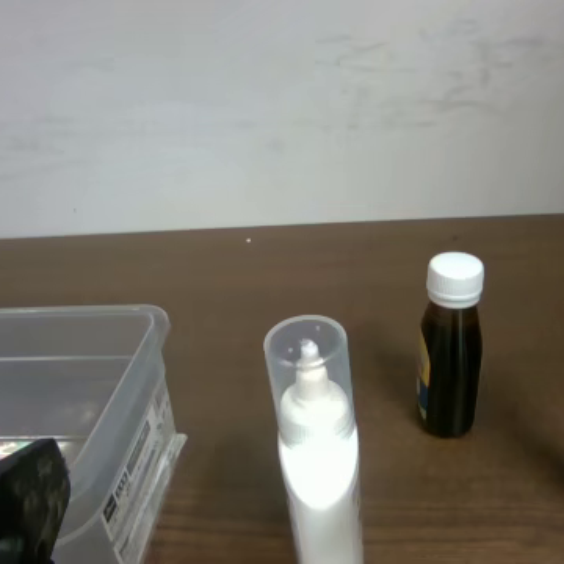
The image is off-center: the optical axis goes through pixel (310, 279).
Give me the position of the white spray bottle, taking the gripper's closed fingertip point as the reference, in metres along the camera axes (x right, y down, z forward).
(-0.001, -0.012, 0.088)
